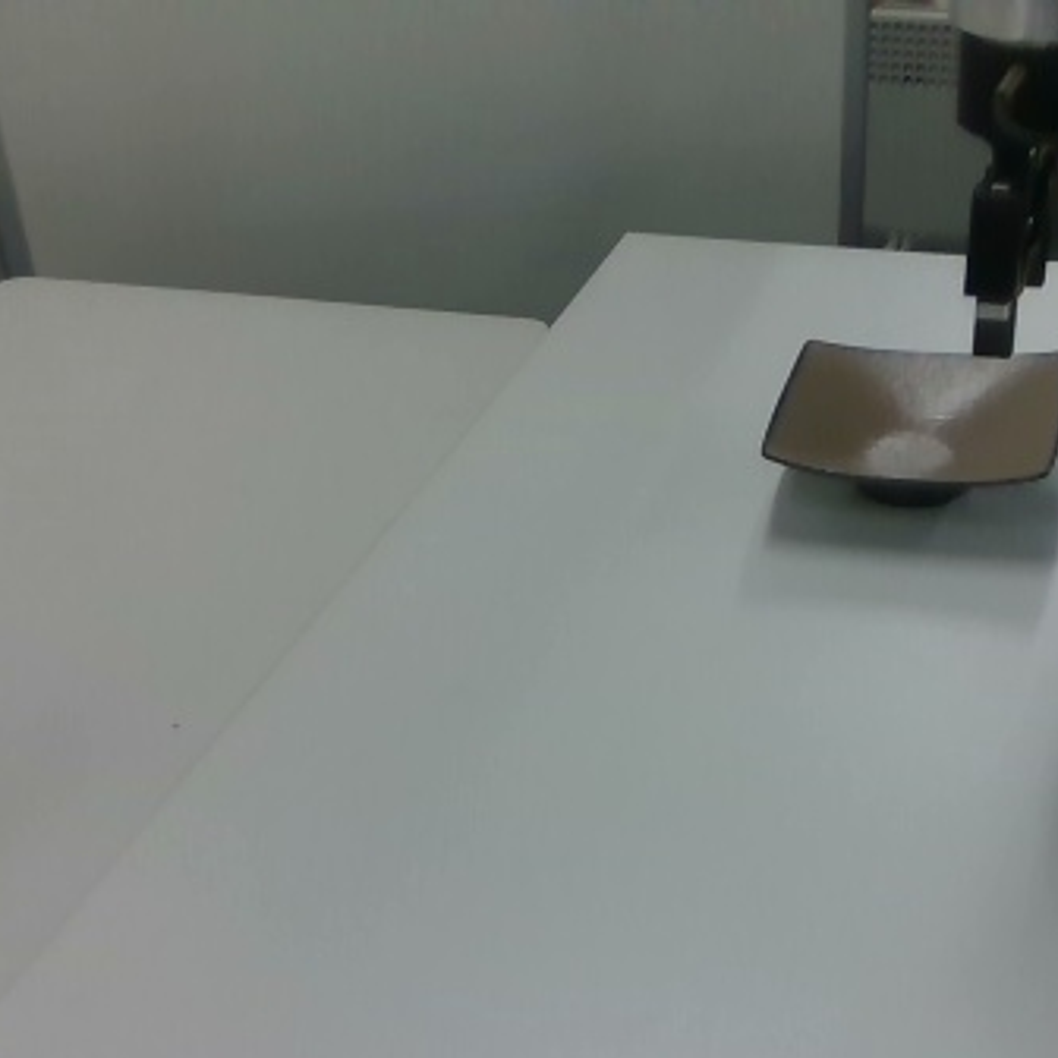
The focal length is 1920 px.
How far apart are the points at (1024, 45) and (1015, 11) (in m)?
0.03
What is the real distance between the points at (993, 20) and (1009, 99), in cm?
4.2
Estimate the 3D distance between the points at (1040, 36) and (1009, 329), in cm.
15.7
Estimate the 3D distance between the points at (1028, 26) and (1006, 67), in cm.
2.7
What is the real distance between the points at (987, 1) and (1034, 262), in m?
0.20
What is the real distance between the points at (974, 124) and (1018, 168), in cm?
3.3
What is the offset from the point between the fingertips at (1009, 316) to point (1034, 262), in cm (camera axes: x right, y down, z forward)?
2.0, -3.6, 2.0
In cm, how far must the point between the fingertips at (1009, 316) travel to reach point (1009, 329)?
5.3
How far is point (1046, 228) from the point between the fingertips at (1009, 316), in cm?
5.7
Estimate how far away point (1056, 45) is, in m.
0.97
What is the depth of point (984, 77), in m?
0.99
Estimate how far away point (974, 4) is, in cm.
96.9
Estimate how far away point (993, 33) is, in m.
0.97
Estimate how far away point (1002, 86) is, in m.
0.99
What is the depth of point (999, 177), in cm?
101.6
